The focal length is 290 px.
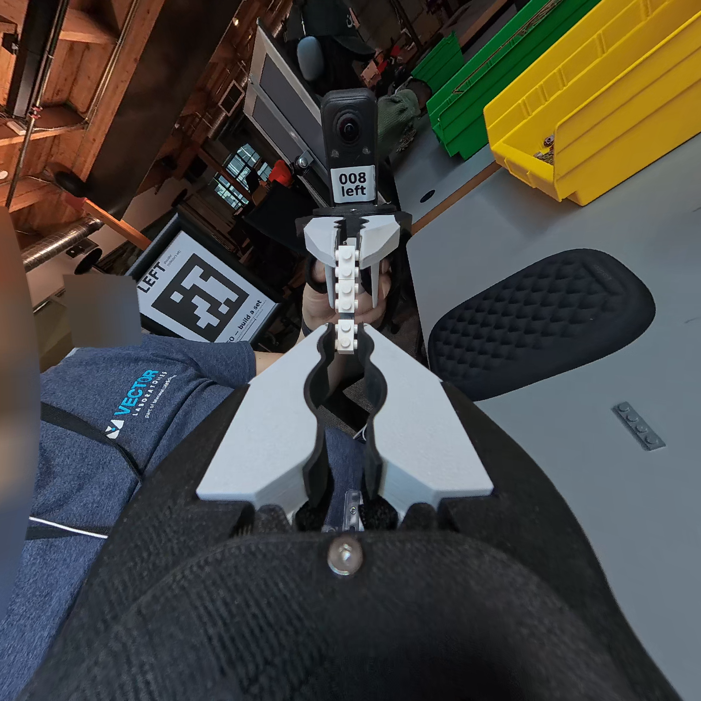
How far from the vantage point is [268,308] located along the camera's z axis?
0.779m

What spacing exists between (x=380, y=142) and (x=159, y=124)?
502.8 cm

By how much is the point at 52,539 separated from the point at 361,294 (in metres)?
0.323

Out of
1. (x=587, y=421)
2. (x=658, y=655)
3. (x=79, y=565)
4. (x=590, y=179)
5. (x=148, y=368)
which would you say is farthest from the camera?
(x=148, y=368)

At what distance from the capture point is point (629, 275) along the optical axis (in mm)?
236

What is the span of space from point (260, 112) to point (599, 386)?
2.389ft

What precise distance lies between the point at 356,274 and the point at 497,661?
0.139 m

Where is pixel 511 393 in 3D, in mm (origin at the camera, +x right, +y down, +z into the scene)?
(143, 38, 262)

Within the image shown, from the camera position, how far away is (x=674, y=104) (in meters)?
0.260

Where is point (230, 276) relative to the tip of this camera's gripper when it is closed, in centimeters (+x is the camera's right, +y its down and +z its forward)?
(-29.1, -16.6, 56.1)

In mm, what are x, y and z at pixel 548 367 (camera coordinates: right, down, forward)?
(162, 14, 241)

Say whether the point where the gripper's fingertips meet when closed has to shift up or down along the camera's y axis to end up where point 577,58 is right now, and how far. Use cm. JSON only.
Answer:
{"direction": "up", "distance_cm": 36.4}

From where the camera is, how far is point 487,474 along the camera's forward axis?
6.7cm

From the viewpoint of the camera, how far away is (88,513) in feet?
0.835

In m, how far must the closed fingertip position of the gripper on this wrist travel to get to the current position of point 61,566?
0.299

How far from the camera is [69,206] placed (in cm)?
498.9

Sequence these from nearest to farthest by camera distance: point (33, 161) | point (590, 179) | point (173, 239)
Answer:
point (590, 179) < point (173, 239) < point (33, 161)

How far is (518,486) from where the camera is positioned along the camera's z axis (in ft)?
0.213

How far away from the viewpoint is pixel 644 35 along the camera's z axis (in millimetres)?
362

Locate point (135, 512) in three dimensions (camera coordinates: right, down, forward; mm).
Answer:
(-44, 33, 60)

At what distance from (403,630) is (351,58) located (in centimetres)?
131.3

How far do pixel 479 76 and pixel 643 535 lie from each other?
0.696 m

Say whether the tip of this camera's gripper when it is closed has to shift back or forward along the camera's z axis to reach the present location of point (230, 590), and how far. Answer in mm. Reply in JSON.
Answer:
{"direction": "back", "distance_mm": 107}

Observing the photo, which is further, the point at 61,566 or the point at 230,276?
the point at 230,276

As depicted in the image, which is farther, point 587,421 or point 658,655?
point 587,421

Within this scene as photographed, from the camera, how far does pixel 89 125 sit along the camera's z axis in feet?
13.888

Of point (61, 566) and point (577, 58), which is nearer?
point (61, 566)
